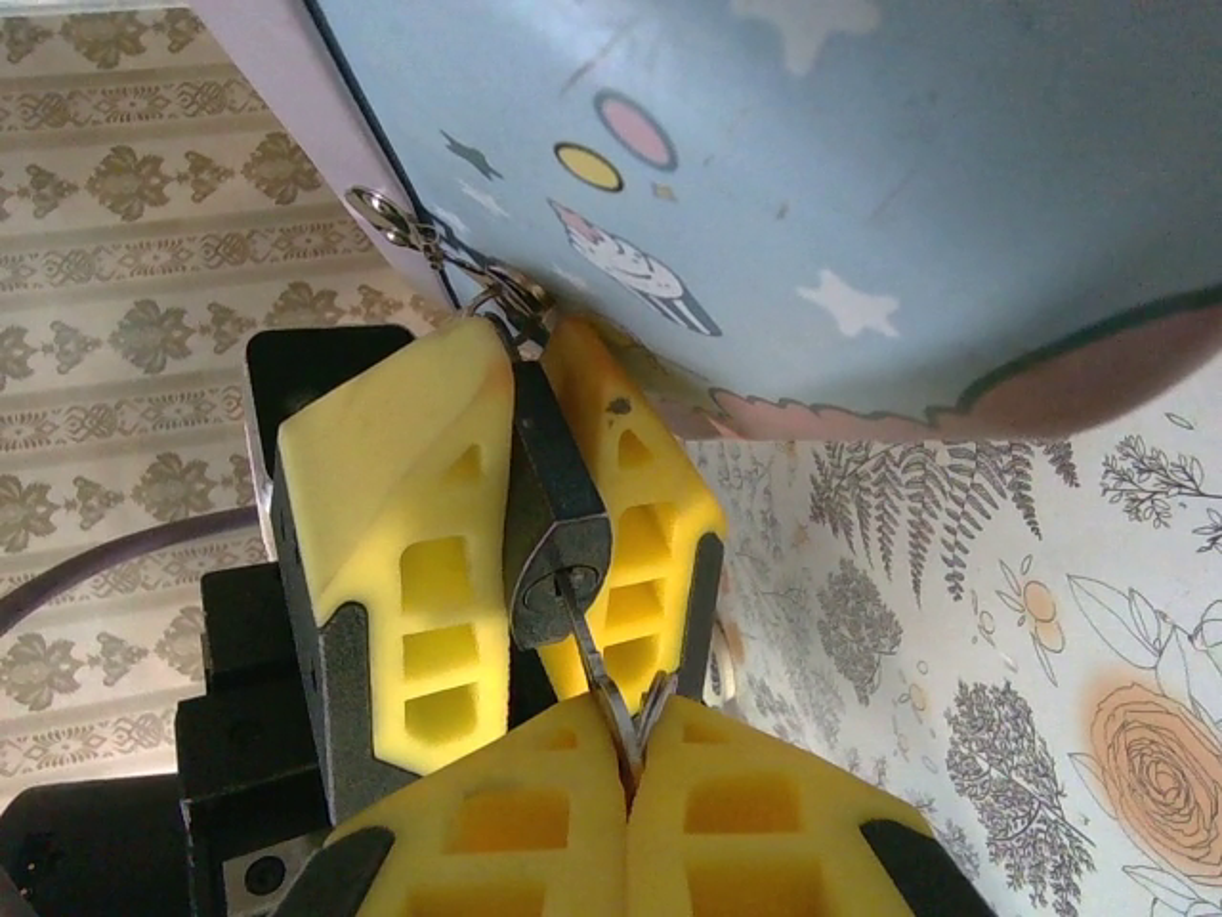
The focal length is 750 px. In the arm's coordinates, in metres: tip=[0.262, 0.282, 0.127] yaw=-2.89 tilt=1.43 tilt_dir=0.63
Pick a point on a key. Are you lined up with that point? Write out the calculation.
Key: pixel (608, 694)
Where the gripper would land if lowered vertically: right of the image
Offset right in the image ≈ -0.002 m
Offset up in the image ≈ 0.010 m
Image right, in the arm's axes = (cos(yaw), sin(yaw)) = (cos(-2.89), sin(-2.89)) = (-0.969, -0.249)
Image up, in the arm's axes = (-sin(yaw), cos(yaw)) = (0.249, -0.969)
Move = offset right × image right + offset up × image up = -0.002 × (-0.969, -0.249) + 0.010 × (0.249, -0.969) = (0.004, -0.009) m
New position = tip + move = (0.262, 0.282) + (0.004, -0.009) = (0.266, 0.273) m
Distance to move = √(0.004² + (-0.009)²) = 0.010 m
Lined up (within 0.02 m)? 0.010 < 0.02, so yes
